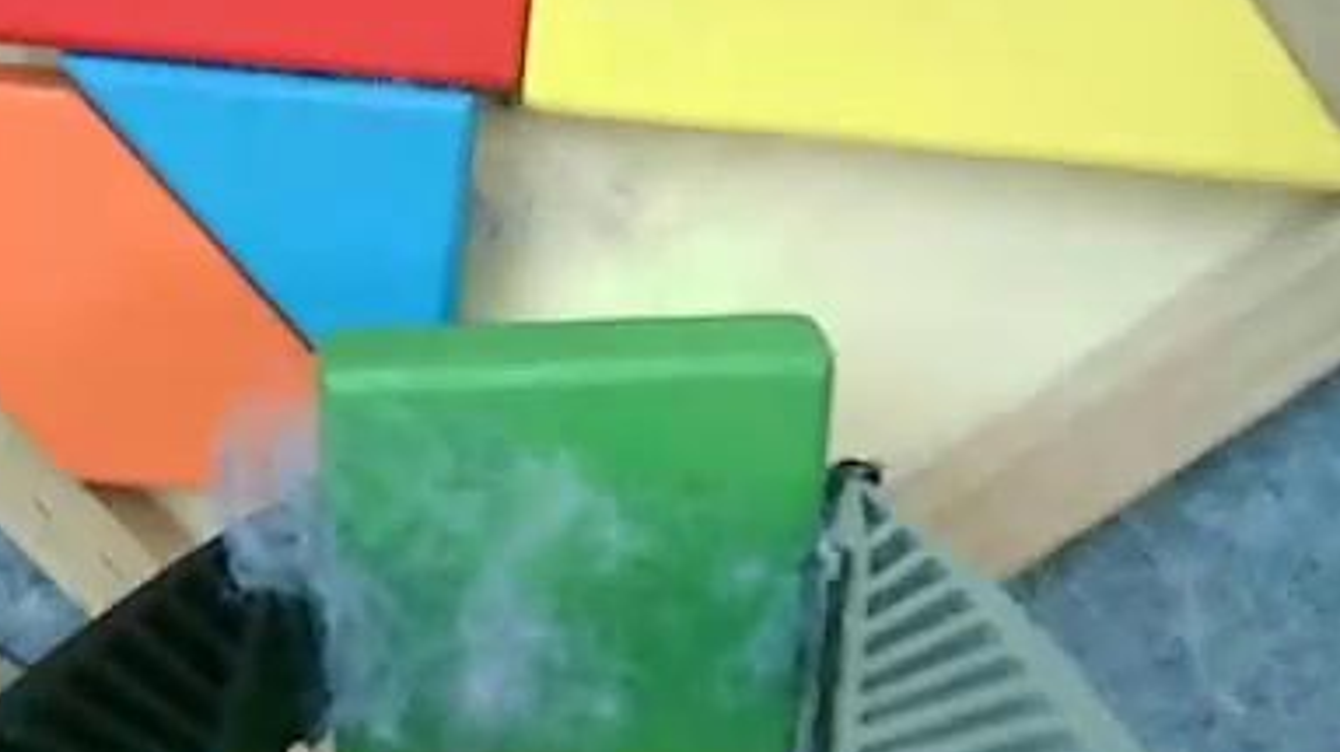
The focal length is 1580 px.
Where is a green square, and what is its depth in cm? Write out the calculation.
Pixel: (572, 638)
Opposite edges: (331, 554), (810, 543)
Size in the image = sqrt((810 - 331)**2 + (554 - 543)**2) = 479 px
Actual size ~ 3.5 cm
Depth = focal length * actual size / size in the image = 1580 * 3.5 / 479 = 11.5 cm
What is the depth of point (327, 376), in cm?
11.3
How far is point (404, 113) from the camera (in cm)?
12.6
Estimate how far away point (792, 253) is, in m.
0.137
